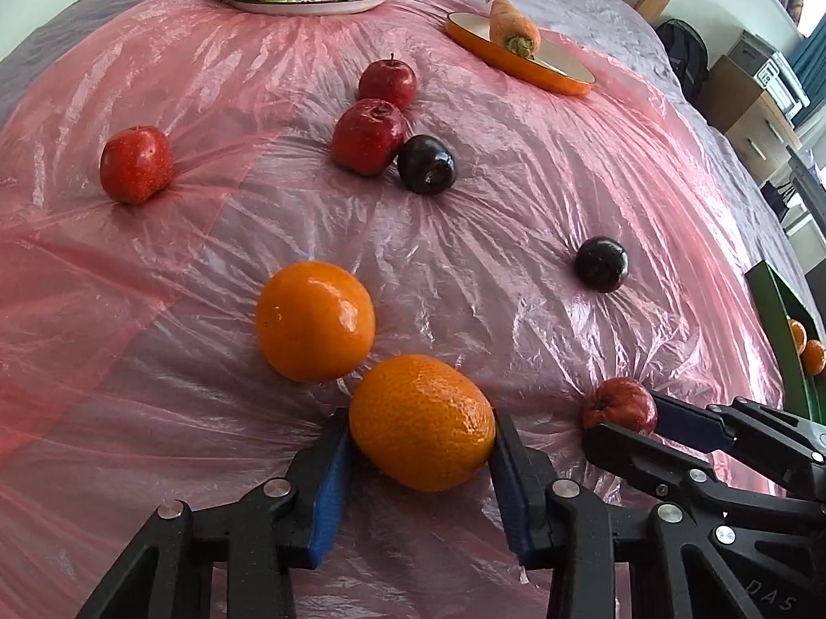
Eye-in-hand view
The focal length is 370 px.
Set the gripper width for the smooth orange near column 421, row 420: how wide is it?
4.1 cm.
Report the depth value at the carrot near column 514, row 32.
25.0 cm.
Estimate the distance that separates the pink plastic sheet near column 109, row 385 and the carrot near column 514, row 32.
37.9 cm.
